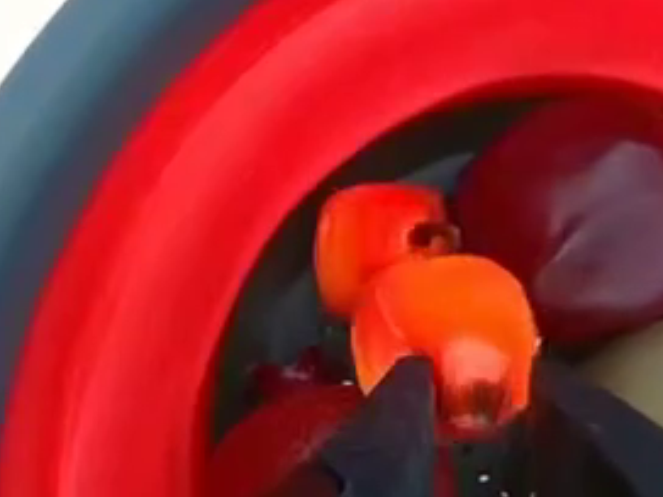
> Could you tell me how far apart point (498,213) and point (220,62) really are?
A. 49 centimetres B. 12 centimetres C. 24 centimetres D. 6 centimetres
D. 6 centimetres
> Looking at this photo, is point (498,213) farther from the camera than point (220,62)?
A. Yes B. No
A. Yes
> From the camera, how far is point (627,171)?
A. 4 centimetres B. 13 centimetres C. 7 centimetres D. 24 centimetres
B. 13 centimetres
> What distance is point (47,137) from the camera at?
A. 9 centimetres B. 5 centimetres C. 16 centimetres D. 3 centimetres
A. 9 centimetres
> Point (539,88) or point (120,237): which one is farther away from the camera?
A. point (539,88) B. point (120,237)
A. point (539,88)
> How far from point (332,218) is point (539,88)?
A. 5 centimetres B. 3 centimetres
A. 5 centimetres
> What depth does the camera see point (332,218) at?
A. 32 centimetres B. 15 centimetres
B. 15 centimetres
